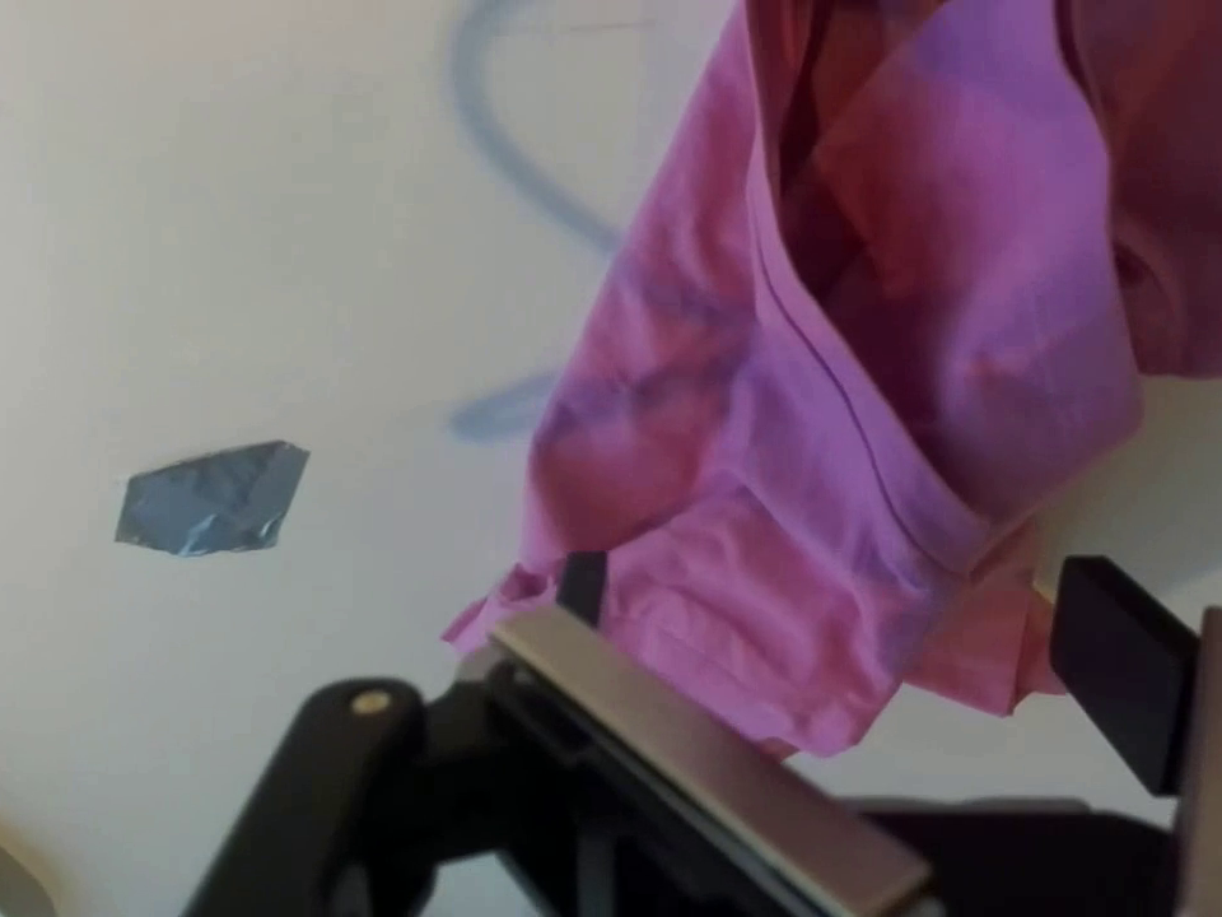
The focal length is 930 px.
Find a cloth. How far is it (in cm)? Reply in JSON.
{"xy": [710, 422], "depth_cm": 25.0}
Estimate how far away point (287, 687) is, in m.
0.37
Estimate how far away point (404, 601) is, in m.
0.33
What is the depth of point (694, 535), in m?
0.26
